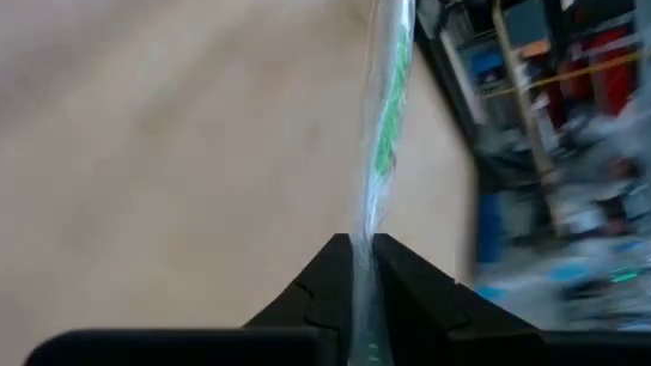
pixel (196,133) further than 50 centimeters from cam nope
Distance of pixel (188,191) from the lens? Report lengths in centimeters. ~22.8 centimeters
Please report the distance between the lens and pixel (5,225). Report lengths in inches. ~6.1 inches
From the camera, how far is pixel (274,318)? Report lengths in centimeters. ~6.1 centimeters
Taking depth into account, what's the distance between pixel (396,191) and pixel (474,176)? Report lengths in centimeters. ~36.0 centimeters
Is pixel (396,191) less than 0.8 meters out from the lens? yep
